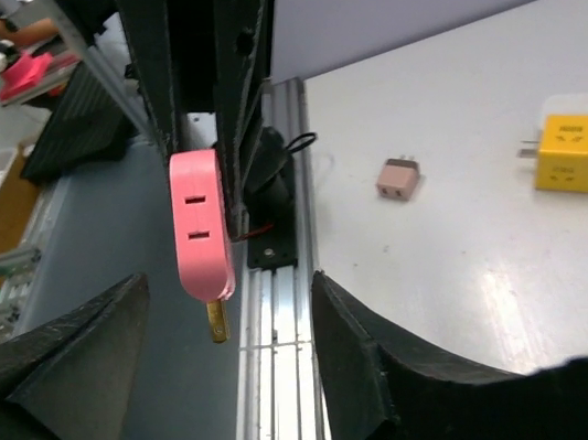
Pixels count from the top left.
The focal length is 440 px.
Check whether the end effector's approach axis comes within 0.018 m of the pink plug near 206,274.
Yes.

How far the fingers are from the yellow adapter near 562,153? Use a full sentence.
The Euclidean distance from the gripper fingertips to the yellow adapter near 562,153 is 0.441 m.

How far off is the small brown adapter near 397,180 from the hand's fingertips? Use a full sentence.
From the end effector fingertips to the small brown adapter near 397,180 it is 0.445 m.

